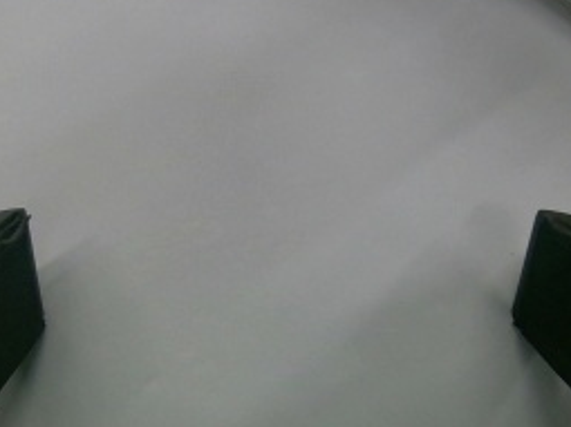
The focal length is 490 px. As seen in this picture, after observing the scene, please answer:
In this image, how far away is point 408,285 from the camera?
4.11 inches

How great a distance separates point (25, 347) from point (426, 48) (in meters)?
0.117

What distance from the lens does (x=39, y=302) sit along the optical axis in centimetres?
8.3

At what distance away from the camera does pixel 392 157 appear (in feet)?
0.384

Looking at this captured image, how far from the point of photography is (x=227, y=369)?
9.4cm

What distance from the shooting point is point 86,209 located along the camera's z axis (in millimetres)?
106

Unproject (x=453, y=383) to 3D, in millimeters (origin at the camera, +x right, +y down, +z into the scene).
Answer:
(33, 33, 96)

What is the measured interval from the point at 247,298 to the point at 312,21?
0.078 m

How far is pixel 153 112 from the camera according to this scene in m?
0.118

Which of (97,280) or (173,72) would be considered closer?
(97,280)

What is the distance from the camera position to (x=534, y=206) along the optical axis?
11.5cm

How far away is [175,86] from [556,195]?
0.308ft

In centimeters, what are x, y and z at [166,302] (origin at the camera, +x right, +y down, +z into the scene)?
(-2.5, 1.9, 9.9)

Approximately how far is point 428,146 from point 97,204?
0.078 meters

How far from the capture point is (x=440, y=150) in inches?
4.67

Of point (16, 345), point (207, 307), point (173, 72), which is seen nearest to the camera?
point (16, 345)

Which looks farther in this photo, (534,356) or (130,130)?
(130,130)

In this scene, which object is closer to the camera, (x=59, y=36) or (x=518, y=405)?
(x=518, y=405)

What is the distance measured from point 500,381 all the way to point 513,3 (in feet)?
0.337

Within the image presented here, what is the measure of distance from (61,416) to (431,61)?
0.119 m

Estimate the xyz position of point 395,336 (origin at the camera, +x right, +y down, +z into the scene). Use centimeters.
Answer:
(2.2, 2.5, 10.0)

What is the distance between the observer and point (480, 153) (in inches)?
4.70

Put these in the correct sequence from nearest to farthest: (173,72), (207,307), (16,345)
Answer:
(16,345)
(207,307)
(173,72)
